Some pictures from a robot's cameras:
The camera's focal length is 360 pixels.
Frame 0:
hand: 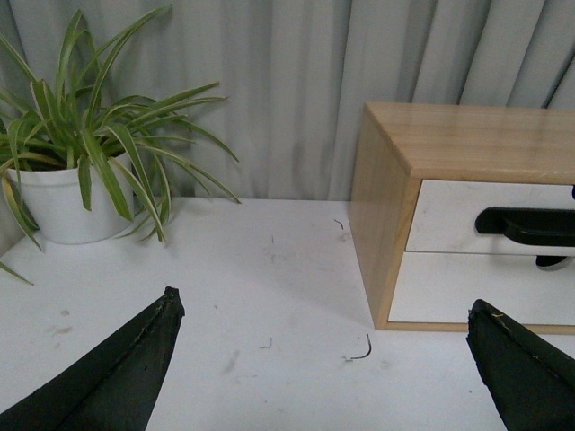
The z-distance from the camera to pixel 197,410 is 33.7 cm.
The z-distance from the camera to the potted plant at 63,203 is 50.2 cm.
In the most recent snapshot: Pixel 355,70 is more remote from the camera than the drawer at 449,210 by 21.9 cm.
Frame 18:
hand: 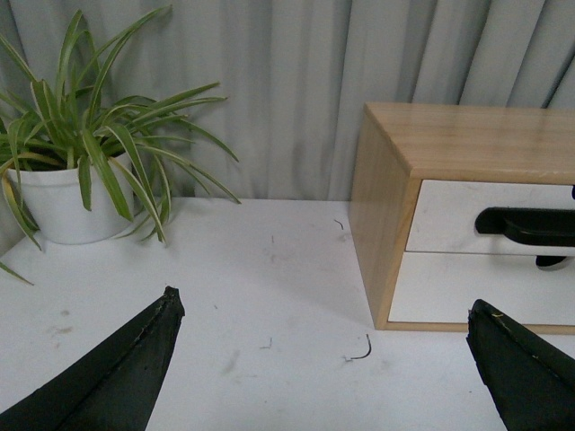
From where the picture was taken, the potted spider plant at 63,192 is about 49.0 cm away.
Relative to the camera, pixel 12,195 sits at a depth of 48.2 cm.
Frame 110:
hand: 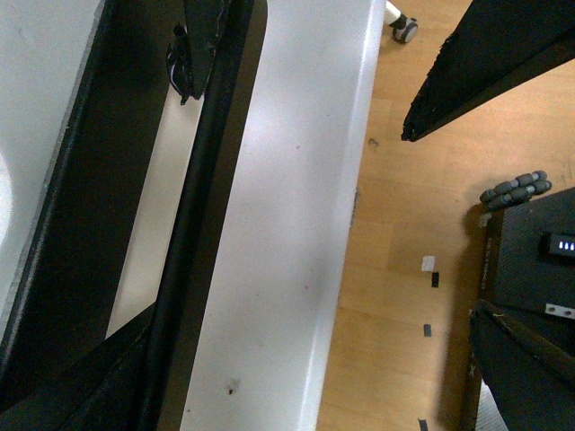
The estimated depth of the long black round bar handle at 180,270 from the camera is 7.8 cm.
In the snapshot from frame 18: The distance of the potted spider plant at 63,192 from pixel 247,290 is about 28.7 cm.
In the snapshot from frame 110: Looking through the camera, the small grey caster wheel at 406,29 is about 100.3 cm away.
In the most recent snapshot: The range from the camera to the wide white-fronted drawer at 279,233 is 24.8 cm.
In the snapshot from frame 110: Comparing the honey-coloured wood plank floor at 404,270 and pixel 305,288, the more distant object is the honey-coloured wood plank floor at 404,270.
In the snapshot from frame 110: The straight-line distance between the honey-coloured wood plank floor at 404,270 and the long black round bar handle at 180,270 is 92.0 cm.
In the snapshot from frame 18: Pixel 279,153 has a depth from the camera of 65.8 cm.
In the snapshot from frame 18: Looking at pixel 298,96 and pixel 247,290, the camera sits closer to pixel 247,290.
